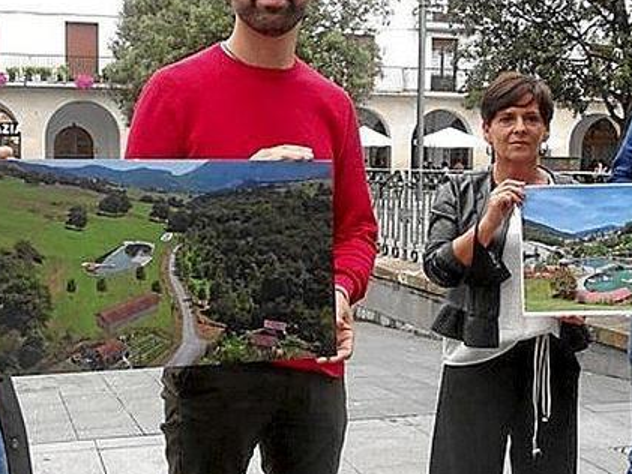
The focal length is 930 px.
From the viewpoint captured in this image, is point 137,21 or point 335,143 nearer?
point 335,143

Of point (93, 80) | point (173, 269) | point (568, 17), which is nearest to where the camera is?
point (173, 269)

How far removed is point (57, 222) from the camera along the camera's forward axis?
1.75 meters

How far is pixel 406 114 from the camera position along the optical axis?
36.1 metres

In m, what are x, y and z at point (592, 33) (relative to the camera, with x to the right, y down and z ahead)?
(3.24, -2.40, 11.36)

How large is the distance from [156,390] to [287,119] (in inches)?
173

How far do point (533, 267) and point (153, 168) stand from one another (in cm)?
123

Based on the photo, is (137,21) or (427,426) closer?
(427,426)

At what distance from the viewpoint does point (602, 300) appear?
104 inches

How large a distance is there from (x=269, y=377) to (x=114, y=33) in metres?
30.7

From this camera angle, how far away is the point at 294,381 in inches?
89.1

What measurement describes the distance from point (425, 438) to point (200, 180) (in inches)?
145

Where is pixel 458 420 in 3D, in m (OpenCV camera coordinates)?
(0.45, 0.58, 2.97)

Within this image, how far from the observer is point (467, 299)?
2.89 m

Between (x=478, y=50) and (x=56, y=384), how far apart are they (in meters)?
7.44

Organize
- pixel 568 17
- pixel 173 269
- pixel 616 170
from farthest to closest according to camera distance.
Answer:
1. pixel 568 17
2. pixel 616 170
3. pixel 173 269

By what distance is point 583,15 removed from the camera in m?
11.2

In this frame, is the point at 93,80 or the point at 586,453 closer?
the point at 586,453

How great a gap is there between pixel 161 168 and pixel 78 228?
22 cm

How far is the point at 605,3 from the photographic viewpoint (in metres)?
11.0

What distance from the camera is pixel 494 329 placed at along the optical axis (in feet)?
9.31

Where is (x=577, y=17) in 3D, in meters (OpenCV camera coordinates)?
(3.04, -2.57, 11.24)

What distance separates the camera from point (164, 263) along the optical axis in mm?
1891
